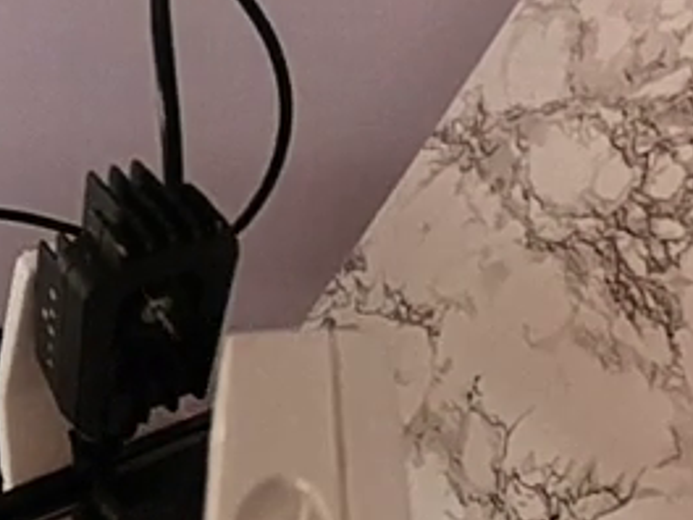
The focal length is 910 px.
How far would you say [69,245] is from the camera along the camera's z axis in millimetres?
160

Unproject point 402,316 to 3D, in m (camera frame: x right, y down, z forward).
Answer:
(0.037, 0.037, 0.593)

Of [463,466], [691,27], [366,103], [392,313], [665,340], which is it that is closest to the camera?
[665,340]

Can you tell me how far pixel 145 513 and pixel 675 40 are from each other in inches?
16.54

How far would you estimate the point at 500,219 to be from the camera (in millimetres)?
557

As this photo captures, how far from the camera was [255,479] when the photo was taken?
7.0cm

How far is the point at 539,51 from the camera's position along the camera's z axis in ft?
2.06

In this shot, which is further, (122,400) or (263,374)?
(122,400)

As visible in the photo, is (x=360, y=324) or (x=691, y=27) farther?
(x=360, y=324)

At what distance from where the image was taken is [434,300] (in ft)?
1.86

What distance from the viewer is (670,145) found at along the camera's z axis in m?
0.45

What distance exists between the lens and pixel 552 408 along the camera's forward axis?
1.391 feet

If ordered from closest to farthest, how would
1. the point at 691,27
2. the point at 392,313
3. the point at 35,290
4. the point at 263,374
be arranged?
the point at 263,374 → the point at 35,290 → the point at 691,27 → the point at 392,313

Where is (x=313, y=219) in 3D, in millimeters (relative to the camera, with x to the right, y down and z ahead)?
(-28, -35, 773)

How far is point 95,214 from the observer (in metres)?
0.16

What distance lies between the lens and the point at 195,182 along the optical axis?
73.6 centimetres

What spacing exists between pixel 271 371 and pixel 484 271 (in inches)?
18.47

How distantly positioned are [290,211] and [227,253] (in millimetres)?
591

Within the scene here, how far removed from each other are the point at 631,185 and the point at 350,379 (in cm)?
41.6

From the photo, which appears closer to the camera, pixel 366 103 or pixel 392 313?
pixel 392 313

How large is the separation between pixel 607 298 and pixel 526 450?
0.08 m

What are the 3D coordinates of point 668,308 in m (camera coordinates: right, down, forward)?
(0.146, 0.023, 0.393)

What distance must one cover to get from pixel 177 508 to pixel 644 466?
223mm
